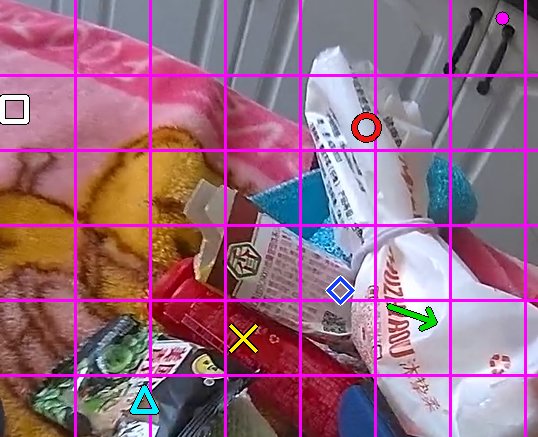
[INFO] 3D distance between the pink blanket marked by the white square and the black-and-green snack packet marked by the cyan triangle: 0.23 m
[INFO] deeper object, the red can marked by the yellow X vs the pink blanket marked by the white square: the pink blanket
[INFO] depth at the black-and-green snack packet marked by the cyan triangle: 0.12 m
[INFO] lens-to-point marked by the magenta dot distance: 0.63 m
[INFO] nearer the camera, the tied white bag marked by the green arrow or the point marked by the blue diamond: the tied white bag marked by the green arrow
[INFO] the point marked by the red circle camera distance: 0.18 m
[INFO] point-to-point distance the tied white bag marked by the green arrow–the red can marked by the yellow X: 0.07 m
